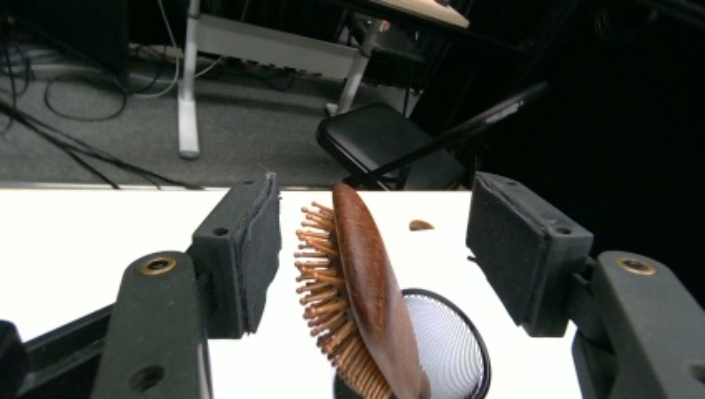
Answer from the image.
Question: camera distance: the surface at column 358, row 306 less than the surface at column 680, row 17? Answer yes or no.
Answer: Yes.

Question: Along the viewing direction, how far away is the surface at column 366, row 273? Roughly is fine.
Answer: 133 millimetres.

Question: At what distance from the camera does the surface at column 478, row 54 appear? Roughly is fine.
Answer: 1288 millimetres.

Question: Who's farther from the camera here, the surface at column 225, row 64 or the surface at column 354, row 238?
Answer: The surface at column 225, row 64.

